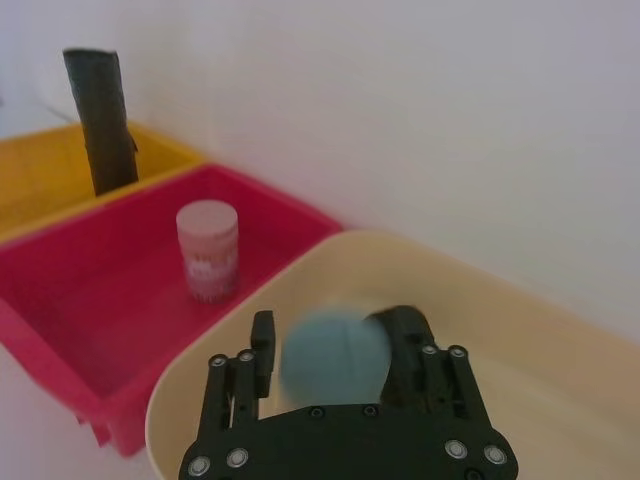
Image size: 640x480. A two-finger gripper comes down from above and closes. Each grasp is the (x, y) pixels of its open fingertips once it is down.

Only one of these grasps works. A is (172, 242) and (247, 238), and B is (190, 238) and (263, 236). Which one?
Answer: A

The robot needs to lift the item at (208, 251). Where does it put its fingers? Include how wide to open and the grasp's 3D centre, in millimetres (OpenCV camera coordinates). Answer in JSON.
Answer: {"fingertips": [[167, 250], [251, 242]], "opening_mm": 70, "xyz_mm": [-96, 5, 339]}

